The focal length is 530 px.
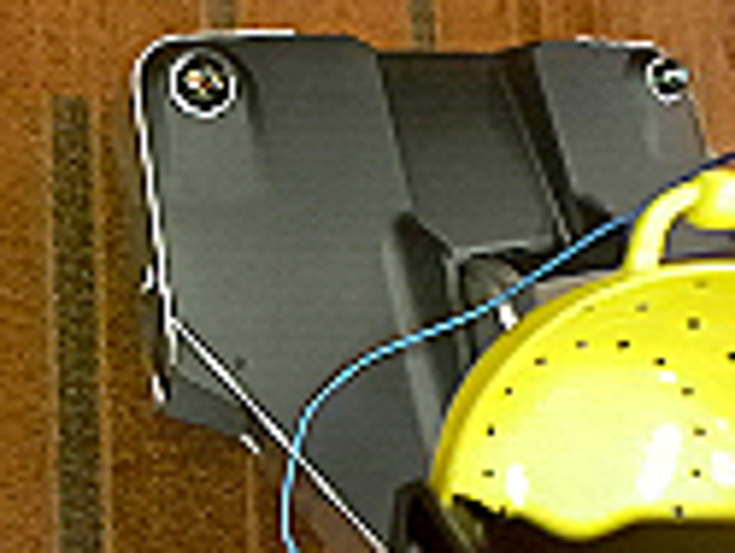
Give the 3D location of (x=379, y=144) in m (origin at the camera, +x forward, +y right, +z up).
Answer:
(0.491, 0.010, 0.121)

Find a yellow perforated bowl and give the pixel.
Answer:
(661, 420)

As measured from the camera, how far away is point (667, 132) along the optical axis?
2.093ft

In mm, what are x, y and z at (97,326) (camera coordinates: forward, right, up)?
(649, -338, -62)

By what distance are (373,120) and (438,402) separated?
0.26 metres

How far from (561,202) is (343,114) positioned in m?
0.26

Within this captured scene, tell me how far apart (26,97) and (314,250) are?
0.47 metres

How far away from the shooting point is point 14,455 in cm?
61.1

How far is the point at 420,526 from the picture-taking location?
5.10 inches

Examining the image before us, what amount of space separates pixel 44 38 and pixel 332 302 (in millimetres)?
546

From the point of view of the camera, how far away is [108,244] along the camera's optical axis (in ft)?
2.17

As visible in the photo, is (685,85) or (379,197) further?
(685,85)

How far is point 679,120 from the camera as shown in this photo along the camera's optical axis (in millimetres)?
648

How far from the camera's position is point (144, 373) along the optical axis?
662 mm

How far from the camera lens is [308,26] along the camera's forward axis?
30.96 inches

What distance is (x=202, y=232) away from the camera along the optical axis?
0.42 metres

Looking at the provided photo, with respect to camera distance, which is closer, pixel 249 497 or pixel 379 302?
pixel 379 302

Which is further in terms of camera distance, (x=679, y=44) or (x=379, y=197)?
(x=679, y=44)
